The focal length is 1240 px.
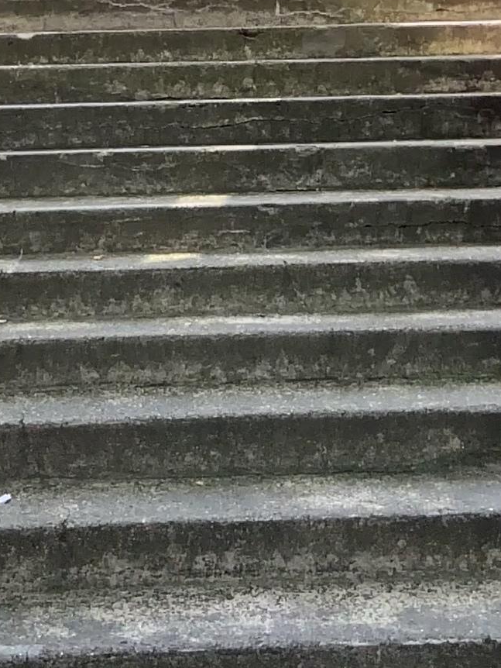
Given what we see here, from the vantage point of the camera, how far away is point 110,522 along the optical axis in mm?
3040

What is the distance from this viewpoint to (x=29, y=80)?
4.85 m

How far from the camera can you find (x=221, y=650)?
2733 mm

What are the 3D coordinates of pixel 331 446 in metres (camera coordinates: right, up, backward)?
(0.21, -0.29, -3.26)

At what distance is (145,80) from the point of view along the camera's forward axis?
4.83 metres

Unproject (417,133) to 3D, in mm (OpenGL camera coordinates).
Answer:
(610, 726, -4473)

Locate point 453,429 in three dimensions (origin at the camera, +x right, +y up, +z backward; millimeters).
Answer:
(526, -244, -3303)

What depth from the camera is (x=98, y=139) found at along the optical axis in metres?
4.45

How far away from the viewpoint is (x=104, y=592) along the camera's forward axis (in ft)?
9.48

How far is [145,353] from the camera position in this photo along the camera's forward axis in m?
3.56

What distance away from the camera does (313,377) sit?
11.4 feet

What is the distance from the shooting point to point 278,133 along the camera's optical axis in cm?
448
